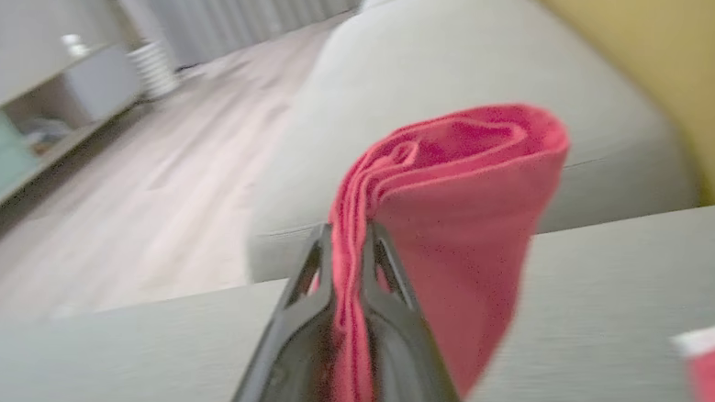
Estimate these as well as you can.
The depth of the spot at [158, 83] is 127 in.
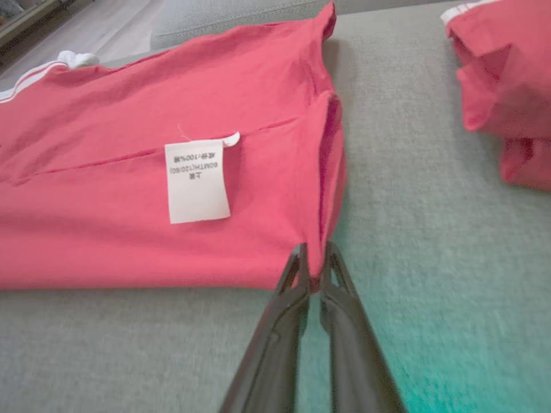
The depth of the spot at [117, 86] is 10 in.
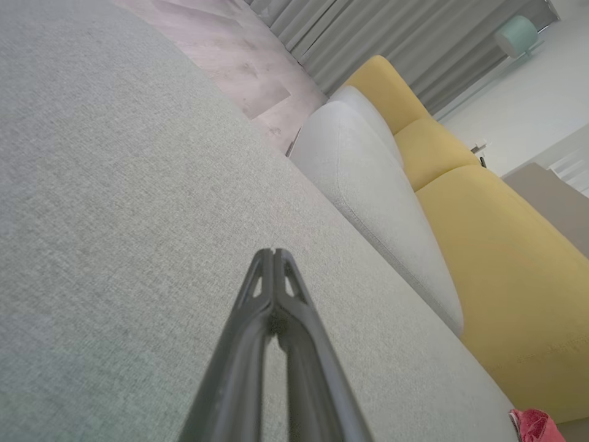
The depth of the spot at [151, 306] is 6 in.
